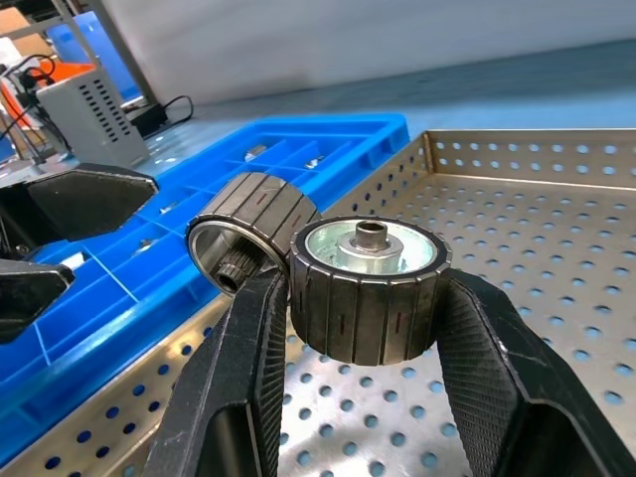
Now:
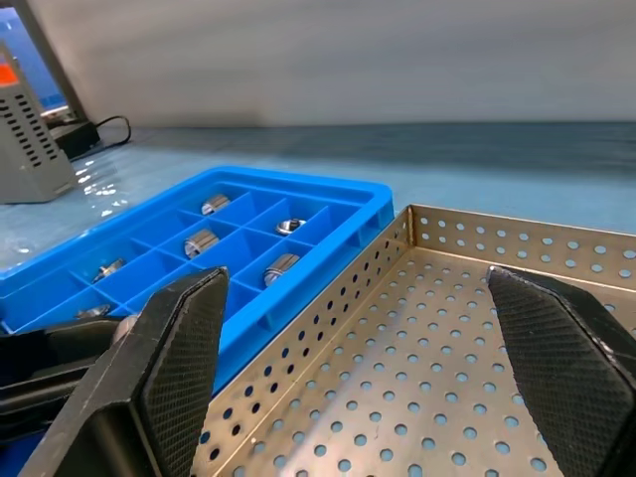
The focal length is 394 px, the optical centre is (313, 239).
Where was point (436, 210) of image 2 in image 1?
[449, 132]
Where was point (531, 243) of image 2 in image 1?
[542, 154]
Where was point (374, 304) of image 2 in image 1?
hidden
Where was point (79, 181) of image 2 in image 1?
[151, 154]
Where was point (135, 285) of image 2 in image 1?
[186, 220]
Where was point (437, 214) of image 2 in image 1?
[450, 136]
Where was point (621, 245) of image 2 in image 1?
[629, 142]
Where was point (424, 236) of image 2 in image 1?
[442, 161]
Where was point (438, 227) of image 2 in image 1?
[454, 149]
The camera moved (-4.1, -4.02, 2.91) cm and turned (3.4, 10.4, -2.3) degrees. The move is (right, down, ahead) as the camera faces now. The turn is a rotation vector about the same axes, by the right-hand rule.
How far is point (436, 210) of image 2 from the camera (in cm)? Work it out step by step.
Same point in image 1: (449, 132)
Lens distortion: small
With the camera's turn undone = (449, 132) rotated by (-3.4, -10.4, 2.3) degrees = (375, 165)
Shift in x = 375 - 436 = -61 px
Pixels from centre = 375 - 313 = 62 px
Depth = (focal length · move right - pixels from centre · move ahead) / shift = (394 · (-4.1) - 62 · 2.91) / (-61) = (-1615.4 - 180.42) / (-61) = -1795.82 / (-61) = 29.4 cm
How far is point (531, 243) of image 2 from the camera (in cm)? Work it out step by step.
Same point in image 1: (542, 154)
Lens distortion: small
With the camera's turn undone = (542, 154) rotated by (-3.4, -10.4, 2.3) degrees = (455, 191)
Shift in x = 455 - 531 = -76 px
Pixels from centre = 455 - 313 = 142 px
Depth = (focal length · move right - pixels from centre · move ahead) / shift = (394 · (-4.1) - 142 · 2.91) / (-76) = (-1615.4 - 413.22) / (-76) = -2028.62 / (-76) = 26.7 cm
